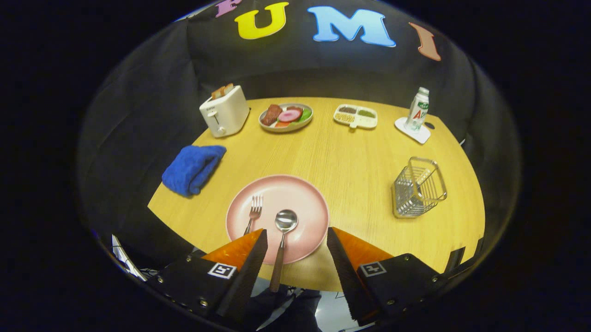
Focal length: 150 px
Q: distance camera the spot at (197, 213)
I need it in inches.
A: 11.5 inches.
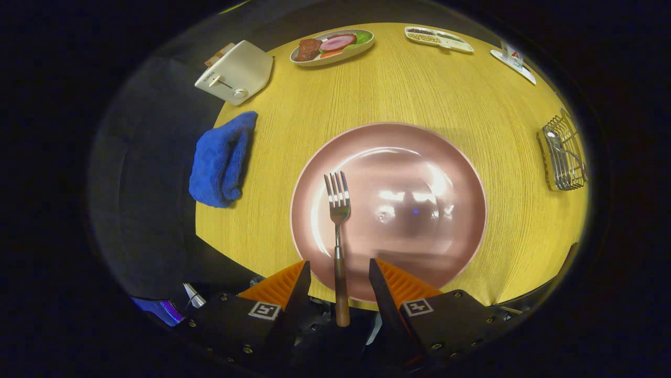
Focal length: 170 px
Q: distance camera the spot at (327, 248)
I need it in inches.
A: 7.2 inches.
